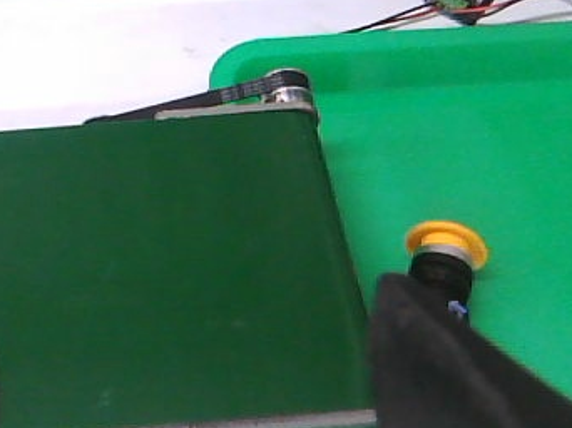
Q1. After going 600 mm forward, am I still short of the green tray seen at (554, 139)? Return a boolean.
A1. False

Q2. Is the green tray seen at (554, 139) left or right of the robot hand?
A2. Right

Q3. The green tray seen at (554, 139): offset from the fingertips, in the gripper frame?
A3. 213 mm to the right, 105 mm down and 344 mm forward

